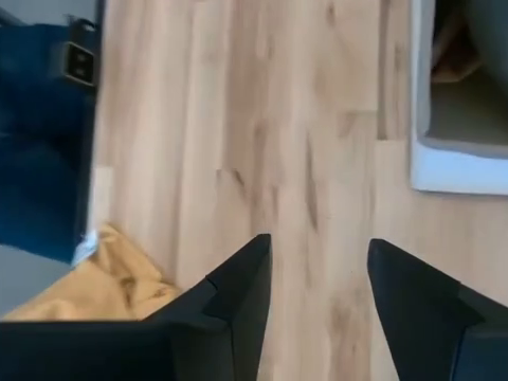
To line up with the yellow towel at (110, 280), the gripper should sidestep left.
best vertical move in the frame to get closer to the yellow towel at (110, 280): down
